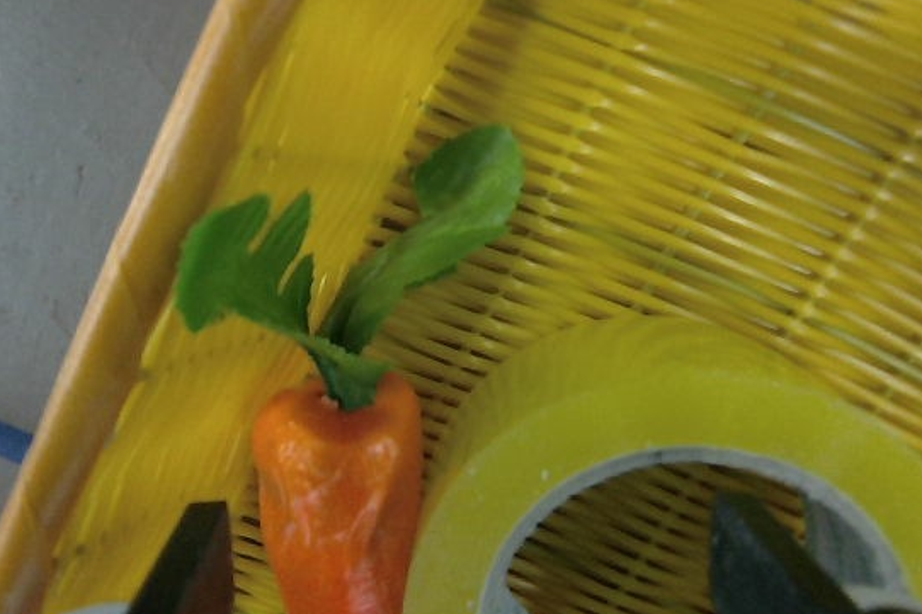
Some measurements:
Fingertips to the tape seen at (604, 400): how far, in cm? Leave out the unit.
4.0
